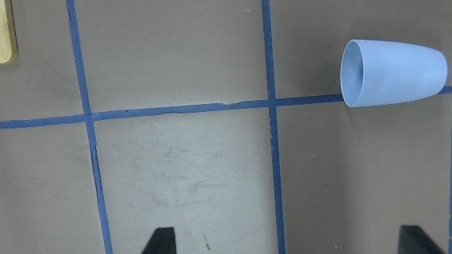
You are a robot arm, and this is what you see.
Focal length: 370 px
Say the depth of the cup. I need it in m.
0.403 m
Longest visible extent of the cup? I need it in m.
0.120 m
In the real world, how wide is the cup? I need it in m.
0.068 m
